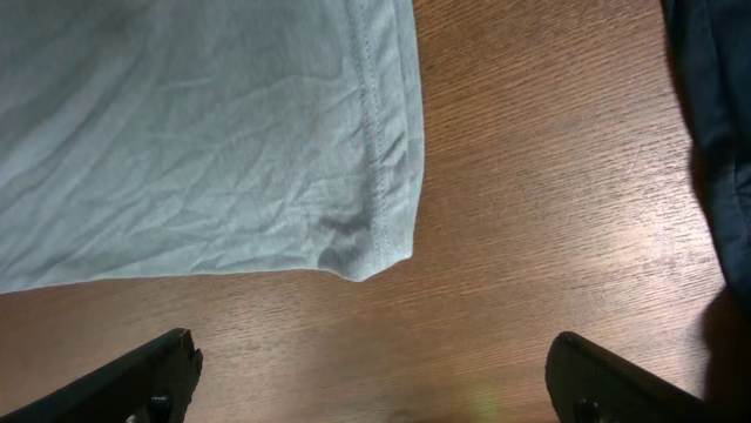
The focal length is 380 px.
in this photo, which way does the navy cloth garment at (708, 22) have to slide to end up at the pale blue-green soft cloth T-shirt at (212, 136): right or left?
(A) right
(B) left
(B) left
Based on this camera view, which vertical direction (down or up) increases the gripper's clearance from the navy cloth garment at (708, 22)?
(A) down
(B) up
(A) down
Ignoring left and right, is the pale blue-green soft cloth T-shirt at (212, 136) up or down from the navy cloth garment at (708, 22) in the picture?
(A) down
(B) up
(A) down
